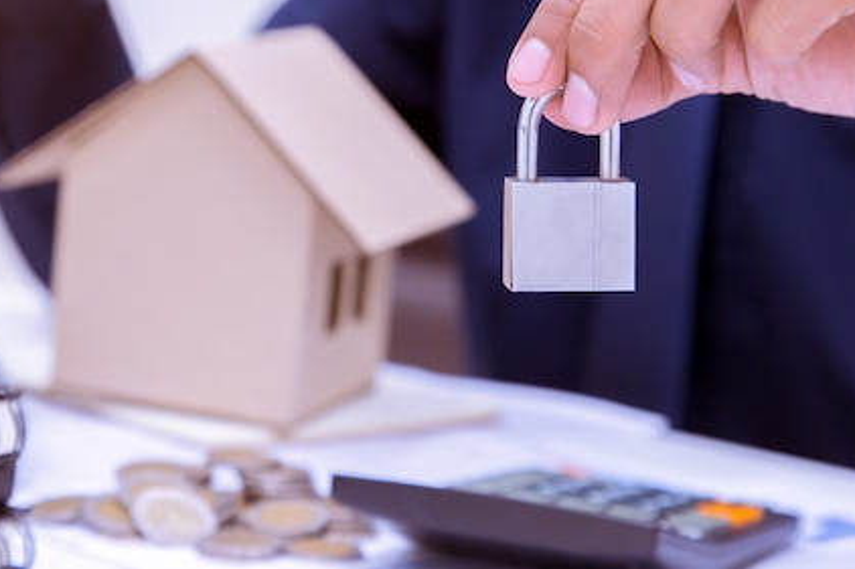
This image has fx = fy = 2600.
**From the viewpoint of this shot, is the wooden house model under 2 m away?
[A] Yes
[B] No**
[A]

**What is the distance between the camera and the house model roof?
[A] 0.95 m
[B] 0.55 m
[C] 2.78 m
[D] 1.62 m**
[A]

**please estimate depth for the coin at column 286, row 517
[A] 2.46 m
[B] 0.47 m
[C] 1.41 m
[D] 0.81 m**
[D]

